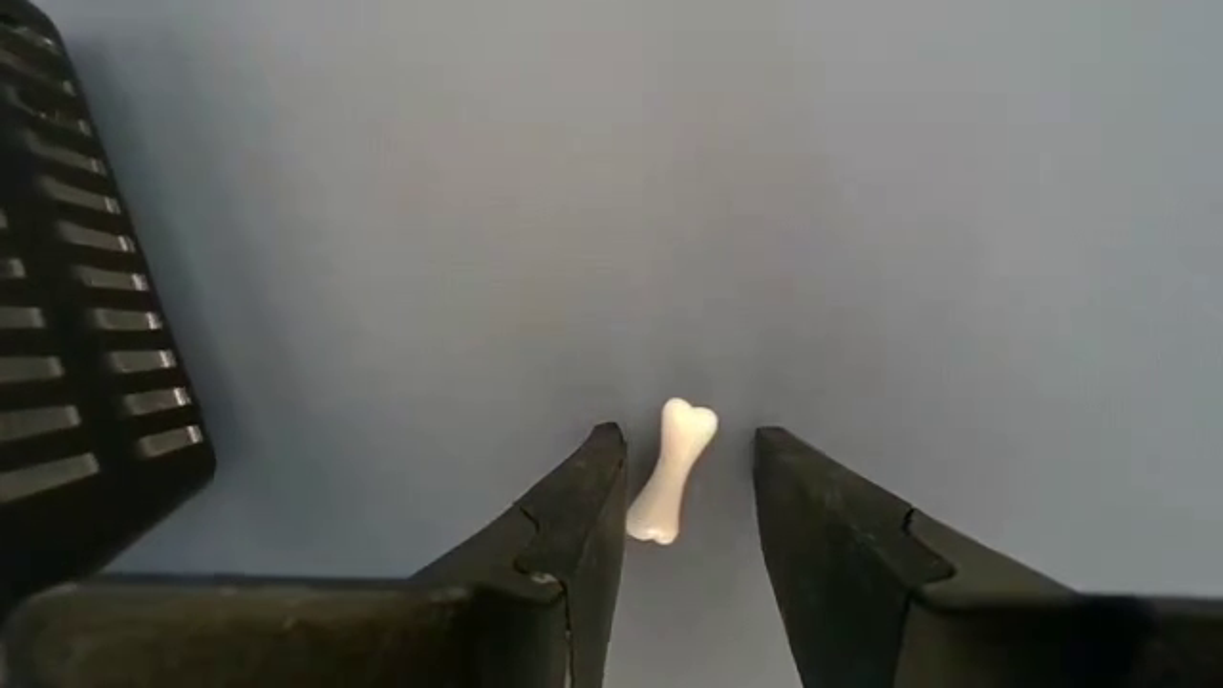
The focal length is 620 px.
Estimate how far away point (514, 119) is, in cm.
10.6
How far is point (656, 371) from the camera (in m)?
0.109
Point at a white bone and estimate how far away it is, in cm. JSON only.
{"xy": [671, 471], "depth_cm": 10.6}
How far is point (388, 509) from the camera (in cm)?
11.5
